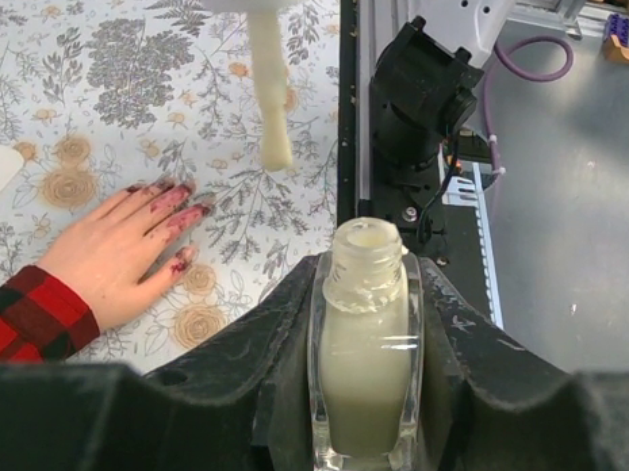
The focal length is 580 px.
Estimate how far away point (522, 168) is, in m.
0.636
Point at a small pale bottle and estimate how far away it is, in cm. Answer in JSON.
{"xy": [367, 284], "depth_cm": 10.1}
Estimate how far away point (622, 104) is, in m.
0.741
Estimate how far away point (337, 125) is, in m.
0.613
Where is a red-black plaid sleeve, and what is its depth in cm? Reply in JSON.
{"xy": [33, 325], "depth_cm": 38.2}
